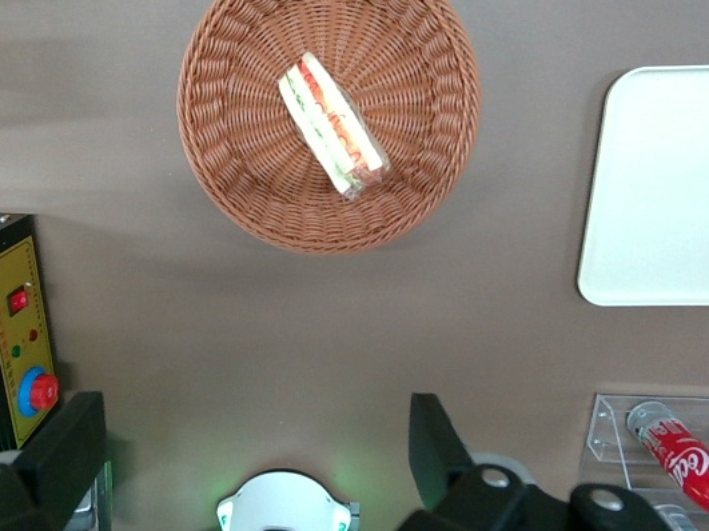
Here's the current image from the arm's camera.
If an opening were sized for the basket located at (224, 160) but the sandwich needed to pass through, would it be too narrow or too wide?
Too wide
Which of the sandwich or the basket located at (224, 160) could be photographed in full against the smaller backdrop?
The sandwich
